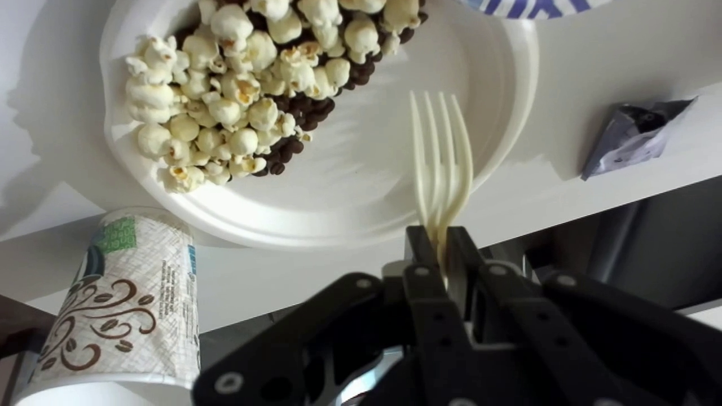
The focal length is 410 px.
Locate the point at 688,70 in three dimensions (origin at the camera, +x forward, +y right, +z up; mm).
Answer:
(257, 201, 84)

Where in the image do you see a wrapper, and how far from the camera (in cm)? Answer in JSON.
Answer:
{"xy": [631, 141], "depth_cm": 27.5}

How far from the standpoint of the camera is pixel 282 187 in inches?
10.82

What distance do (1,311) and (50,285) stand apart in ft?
5.616

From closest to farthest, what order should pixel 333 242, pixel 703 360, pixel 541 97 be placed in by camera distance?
1. pixel 703 360
2. pixel 541 97
3. pixel 333 242

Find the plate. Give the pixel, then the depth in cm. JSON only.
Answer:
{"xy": [367, 164], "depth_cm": 27.3}

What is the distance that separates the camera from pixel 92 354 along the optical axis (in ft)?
0.650

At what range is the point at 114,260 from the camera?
0.778 feet

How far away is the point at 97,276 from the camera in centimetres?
23.0

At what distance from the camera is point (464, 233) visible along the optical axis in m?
0.159

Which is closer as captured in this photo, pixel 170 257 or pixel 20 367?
pixel 170 257

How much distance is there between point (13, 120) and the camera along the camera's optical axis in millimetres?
205

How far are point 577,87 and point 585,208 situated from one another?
0.499 ft

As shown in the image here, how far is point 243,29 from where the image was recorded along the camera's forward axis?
0.165 m

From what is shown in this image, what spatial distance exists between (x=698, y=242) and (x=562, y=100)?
46.40 inches

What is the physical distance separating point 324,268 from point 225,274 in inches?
3.32

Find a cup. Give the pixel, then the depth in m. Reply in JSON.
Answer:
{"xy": [121, 305], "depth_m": 0.219}

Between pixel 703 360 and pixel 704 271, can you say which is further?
pixel 704 271

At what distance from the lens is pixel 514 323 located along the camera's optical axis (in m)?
0.098

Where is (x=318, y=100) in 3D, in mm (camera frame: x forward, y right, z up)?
(215, -23, 55)
